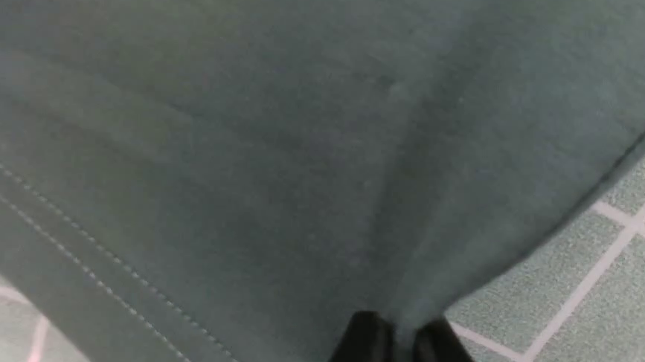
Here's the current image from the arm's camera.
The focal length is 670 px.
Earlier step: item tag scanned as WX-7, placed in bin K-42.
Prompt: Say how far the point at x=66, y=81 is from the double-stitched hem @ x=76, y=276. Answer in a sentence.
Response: That's roughly 5.0 cm.

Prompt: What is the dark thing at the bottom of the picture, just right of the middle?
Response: It looks like the tips of a dark gripper pinching the material.

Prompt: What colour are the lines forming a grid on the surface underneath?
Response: The grid lines are a pale pinkish white.

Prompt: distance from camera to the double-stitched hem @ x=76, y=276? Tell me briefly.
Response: Looks like 18.0 cm.

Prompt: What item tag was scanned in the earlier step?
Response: WX-7

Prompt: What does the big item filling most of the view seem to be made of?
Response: It seems to be made of fabric.

